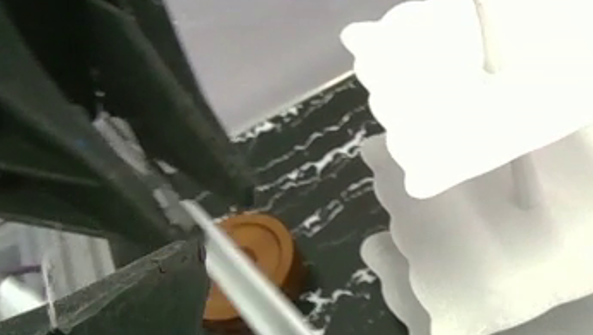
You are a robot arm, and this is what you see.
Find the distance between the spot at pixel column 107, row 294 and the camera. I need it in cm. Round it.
12
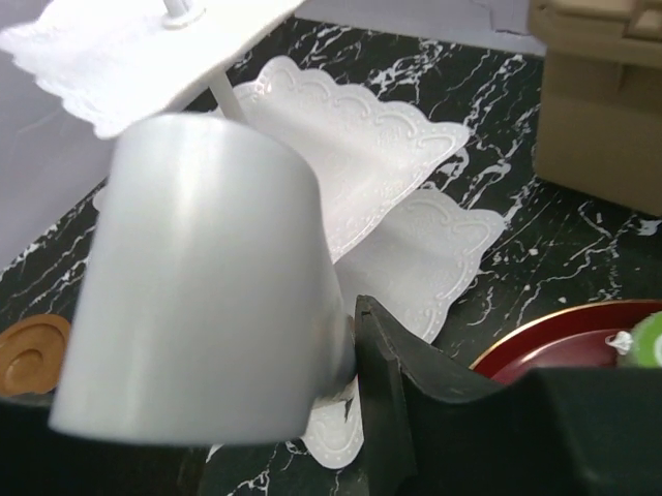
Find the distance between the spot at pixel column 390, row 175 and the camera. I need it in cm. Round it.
28
